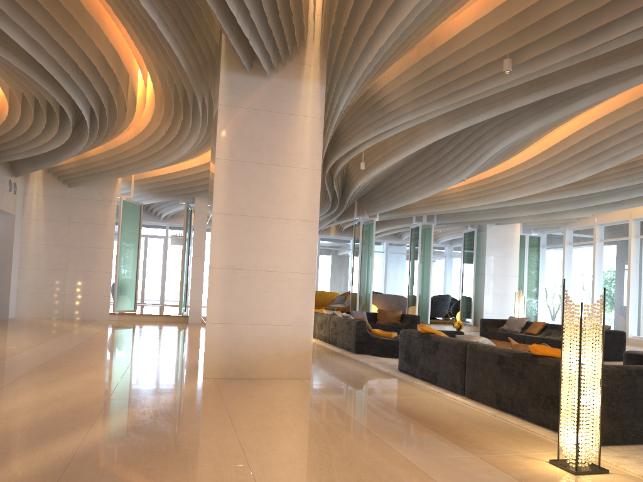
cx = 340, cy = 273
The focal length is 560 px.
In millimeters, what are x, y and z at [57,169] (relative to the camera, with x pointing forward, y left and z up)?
(14371, 7312, 2669)

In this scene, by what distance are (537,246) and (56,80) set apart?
15933mm

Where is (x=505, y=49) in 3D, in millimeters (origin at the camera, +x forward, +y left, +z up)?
(5958, -1759, 2390)

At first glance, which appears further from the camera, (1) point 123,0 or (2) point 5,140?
(2) point 5,140

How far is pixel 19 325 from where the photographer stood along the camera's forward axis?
12.1 meters

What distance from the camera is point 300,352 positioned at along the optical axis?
21.6 ft

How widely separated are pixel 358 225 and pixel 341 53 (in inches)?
435

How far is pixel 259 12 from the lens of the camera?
5493mm

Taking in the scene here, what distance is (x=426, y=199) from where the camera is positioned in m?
15.9

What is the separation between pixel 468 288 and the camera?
1868 centimetres

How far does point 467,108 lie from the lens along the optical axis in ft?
25.7

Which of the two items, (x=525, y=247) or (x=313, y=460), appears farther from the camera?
(x=525, y=247)

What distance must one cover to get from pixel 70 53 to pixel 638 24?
238 inches

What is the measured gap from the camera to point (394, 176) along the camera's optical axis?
45.7 feet

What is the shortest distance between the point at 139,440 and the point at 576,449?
9.16 ft

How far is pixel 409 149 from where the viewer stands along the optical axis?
9693 millimetres

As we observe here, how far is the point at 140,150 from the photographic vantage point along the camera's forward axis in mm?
11440

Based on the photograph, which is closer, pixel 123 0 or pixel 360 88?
pixel 123 0

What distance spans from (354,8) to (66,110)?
15.9ft

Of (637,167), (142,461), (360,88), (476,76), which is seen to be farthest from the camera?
(637,167)

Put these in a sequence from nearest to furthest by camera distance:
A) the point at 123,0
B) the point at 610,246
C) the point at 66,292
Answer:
1. the point at 123,0
2. the point at 66,292
3. the point at 610,246

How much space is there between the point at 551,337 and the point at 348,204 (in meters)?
6.88

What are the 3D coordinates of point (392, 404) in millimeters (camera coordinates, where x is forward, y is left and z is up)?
(5298, -489, -1250)
